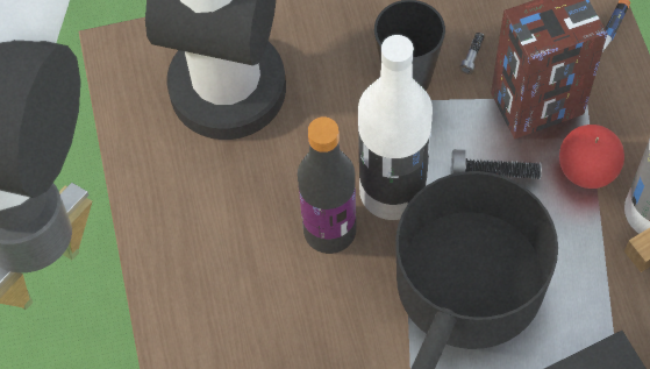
Looking through the camera, the cup @ (418,29) is about 1.54 m away.
In camera coordinates, the cube @ (645,249) has a depth of 1.44 m.
From the bottle @ (327,190) to pixel (448,201) it is 0.18 m.
The range from the camera to pixel (590,357) is 1.38 m.
The estimated depth of the bottle @ (327,190) from the camera is 1.35 m.
